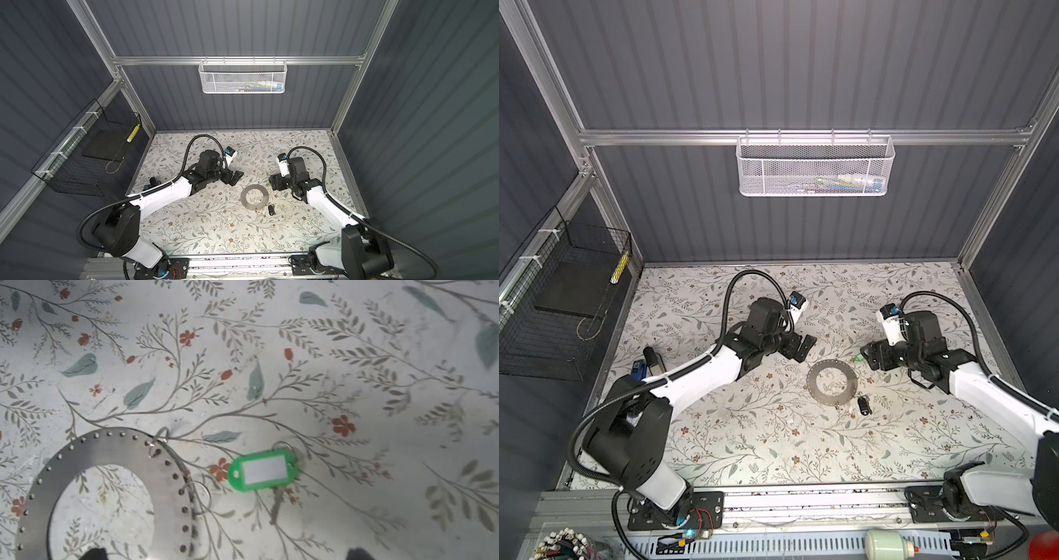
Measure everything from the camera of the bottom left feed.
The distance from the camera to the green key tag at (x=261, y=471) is 0.202 m.
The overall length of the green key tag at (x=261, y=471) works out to 0.049 m.
